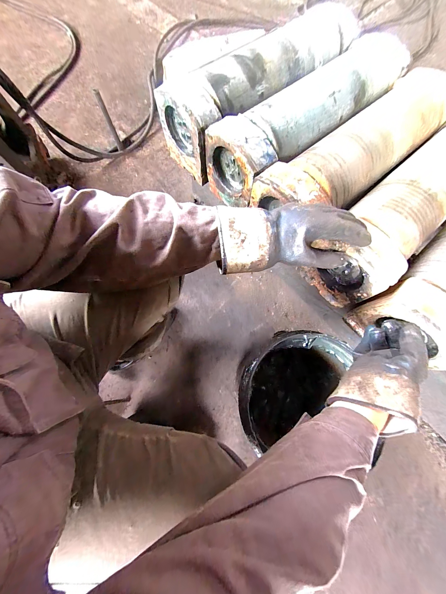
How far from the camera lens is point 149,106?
103.8cm

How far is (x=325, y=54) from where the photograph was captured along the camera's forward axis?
1.753ft

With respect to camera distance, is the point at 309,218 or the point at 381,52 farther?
the point at 381,52

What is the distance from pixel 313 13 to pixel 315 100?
260 millimetres

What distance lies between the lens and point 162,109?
502mm

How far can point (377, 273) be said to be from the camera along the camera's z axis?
1.258 ft

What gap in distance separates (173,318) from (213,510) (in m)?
0.608

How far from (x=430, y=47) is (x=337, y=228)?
6.626 feet

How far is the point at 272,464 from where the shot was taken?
248mm

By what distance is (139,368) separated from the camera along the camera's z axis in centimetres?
76.6

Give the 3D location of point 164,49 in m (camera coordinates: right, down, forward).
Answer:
(-0.283, -1.199, 1.052)

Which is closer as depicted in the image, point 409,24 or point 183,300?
point 183,300

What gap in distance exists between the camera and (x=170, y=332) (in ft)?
2.541

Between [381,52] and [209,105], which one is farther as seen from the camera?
[381,52]

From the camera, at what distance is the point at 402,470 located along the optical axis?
0.718 m

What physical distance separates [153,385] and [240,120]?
2.560 ft

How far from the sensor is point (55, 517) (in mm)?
183

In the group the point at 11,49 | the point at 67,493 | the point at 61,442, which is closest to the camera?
the point at 67,493

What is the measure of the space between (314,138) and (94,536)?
2.517ft

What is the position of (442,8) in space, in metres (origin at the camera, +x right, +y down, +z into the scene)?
(1.383, -1.816, 1.371)

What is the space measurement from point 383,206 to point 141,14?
1.501 meters

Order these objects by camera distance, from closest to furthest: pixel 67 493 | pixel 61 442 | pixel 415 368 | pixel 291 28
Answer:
1. pixel 67 493
2. pixel 61 442
3. pixel 415 368
4. pixel 291 28

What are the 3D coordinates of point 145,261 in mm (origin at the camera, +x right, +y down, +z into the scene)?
(-109, -50, 305)
